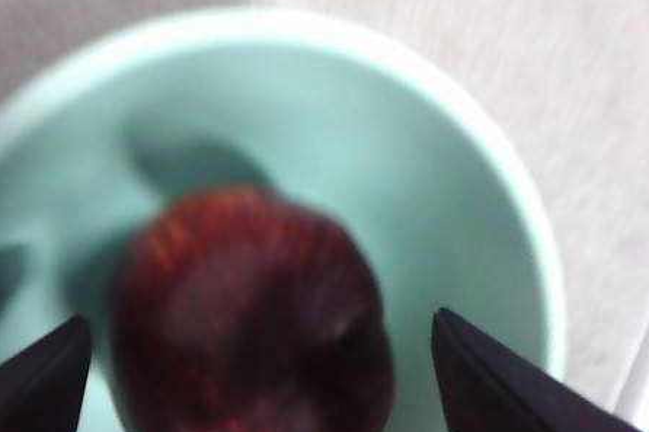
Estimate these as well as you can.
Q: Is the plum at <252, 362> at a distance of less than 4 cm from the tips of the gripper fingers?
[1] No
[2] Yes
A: 2
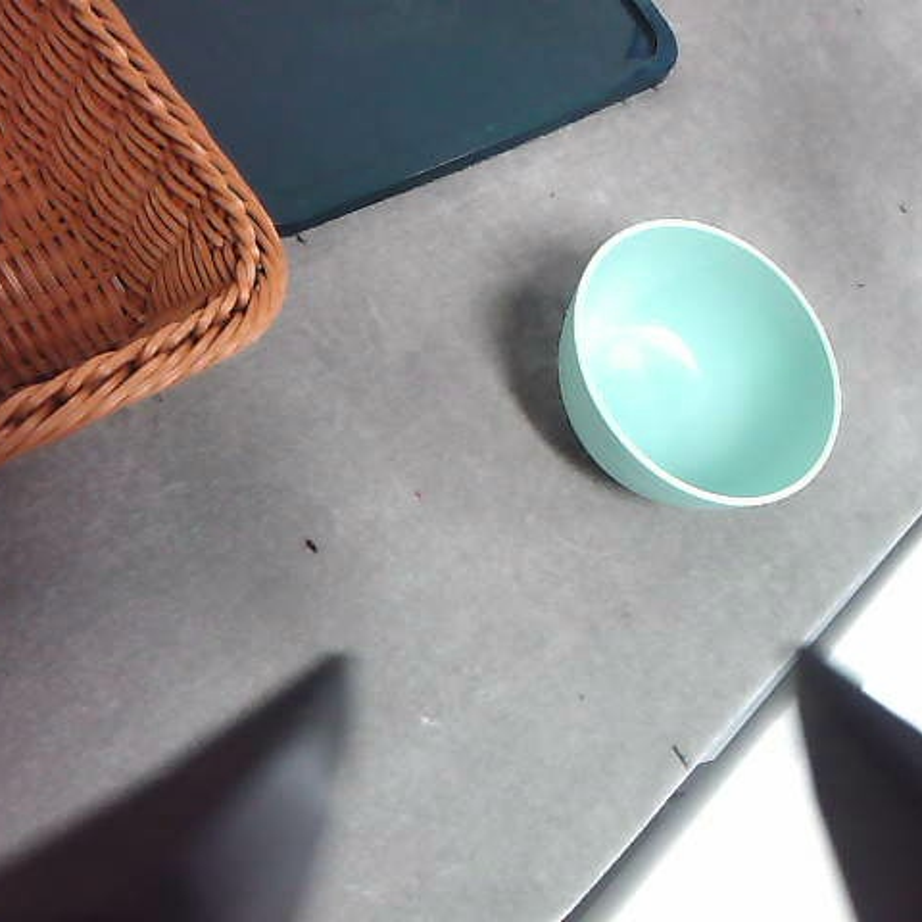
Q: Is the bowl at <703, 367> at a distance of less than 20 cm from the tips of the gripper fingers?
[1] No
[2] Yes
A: 1
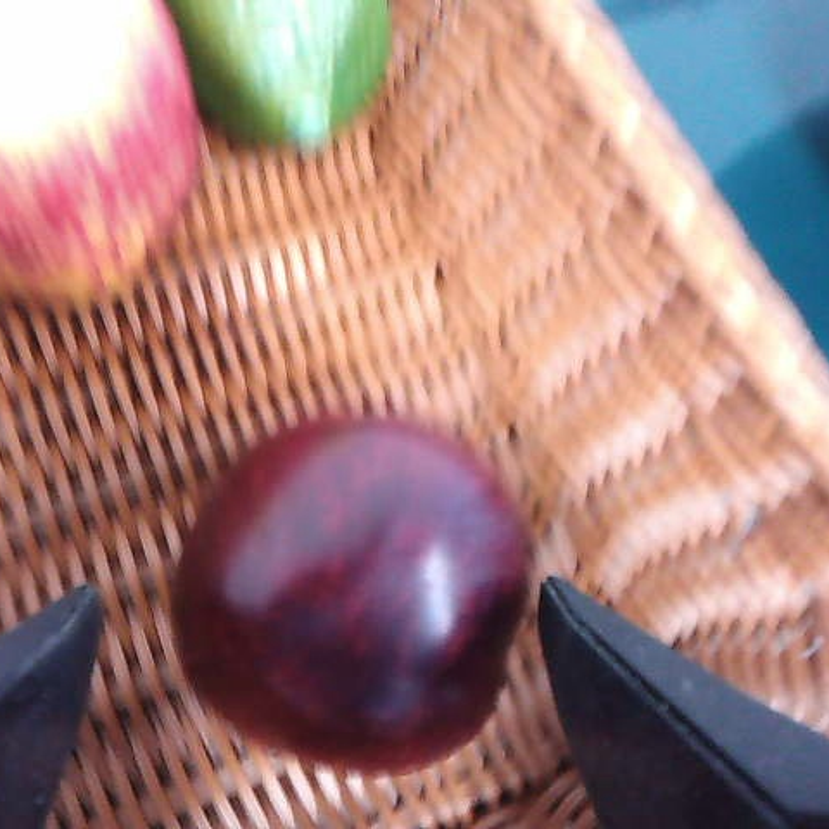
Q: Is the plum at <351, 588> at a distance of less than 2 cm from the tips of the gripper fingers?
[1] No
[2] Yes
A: 2
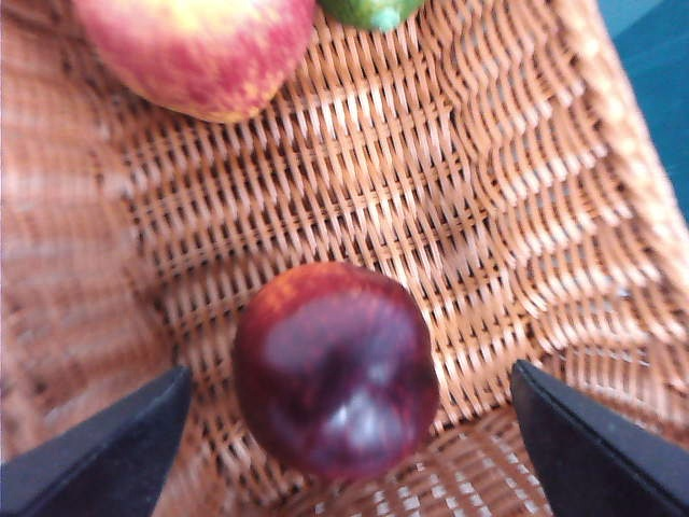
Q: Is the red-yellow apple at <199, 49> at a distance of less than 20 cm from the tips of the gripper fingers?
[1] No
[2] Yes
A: 2
